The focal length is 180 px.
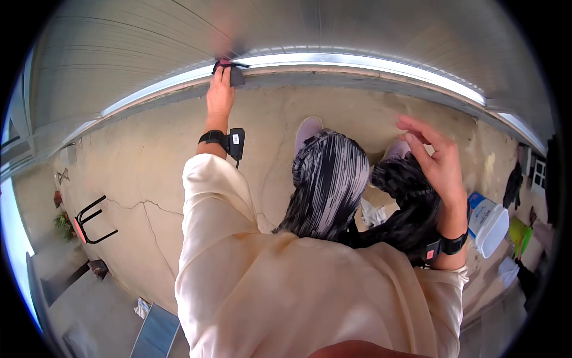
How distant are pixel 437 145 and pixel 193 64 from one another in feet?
1.91

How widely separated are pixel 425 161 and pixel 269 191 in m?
0.67

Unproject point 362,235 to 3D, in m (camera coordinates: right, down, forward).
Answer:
(0.219, 0.144, 0.435)

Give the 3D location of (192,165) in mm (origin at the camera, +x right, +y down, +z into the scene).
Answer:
(-167, -29, 321)

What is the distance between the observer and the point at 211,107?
1.341ft

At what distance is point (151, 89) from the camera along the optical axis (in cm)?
48.4

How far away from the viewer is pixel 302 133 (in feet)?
2.13

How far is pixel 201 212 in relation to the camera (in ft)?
0.83

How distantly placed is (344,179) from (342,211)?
6.3 centimetres

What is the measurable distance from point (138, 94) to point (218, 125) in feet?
1.54

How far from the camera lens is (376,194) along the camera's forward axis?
0.69 metres

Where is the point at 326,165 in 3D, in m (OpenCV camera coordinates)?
(0.068, -0.023, 0.263)

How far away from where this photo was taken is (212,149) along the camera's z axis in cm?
36.2

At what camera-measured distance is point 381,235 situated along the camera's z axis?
0.38 m

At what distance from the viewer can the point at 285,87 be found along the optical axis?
2.107ft

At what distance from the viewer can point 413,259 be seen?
285mm

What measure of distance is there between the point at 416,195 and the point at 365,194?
38.4cm

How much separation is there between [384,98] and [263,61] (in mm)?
470
